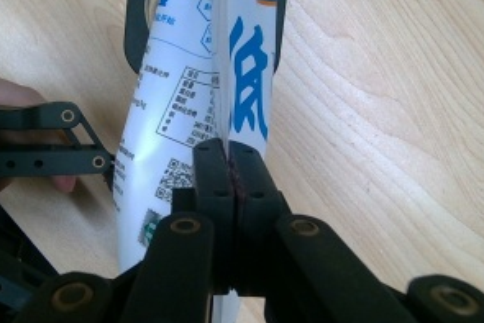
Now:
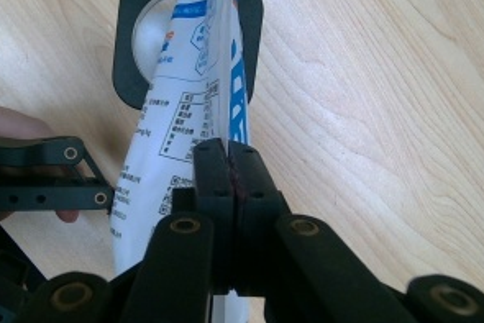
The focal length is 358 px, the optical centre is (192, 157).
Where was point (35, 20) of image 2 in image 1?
[43, 0]
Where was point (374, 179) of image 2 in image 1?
[411, 163]
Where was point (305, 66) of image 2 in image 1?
[333, 41]
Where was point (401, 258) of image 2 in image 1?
[443, 250]
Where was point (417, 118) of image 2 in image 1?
[458, 96]
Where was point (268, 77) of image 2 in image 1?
[291, 54]
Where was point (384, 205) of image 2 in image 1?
[423, 192]
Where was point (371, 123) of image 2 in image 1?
[407, 102]
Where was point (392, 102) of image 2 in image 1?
[430, 78]
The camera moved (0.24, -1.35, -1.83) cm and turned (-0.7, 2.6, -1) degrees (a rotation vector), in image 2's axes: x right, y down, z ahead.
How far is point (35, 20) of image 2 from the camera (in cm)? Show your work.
In image 1: (43, 0)
Lens distortion: small
Without the rotation = (43, 0) rotated by (0.7, -2.6, 1) degrees = (26, -11)
Disparity in y = -11 - 20 = -31 px
Pixels from centre = -11 - 157 = -168 px
Depth = (focal length * move down - pixels from centre * move ahead) / disparity = (358 * (-1.35) - (-168) * (-1.83)) / (-31) = (-483.3 - 307.44) / (-31) = -790.74 / (-31) = 25.5 cm
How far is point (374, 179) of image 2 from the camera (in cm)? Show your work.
In image 1: (411, 163)
Lens distortion: small
Without the rotation = (411, 163) rotated by (0.7, -2.6, 1) degrees = (389, 162)
Disparity in y = 162 - 179 = -17 px
Pixels from centre = 162 - 157 = 5 px
Depth = (focal length * move down - pixels from centre * move ahead) / disparity = (358 * (-1.35) - 5 * (-1.83)) / (-17) = (-483.3 - (-9.15)) / (-17) = -474.15 / (-17) = 27.9 cm
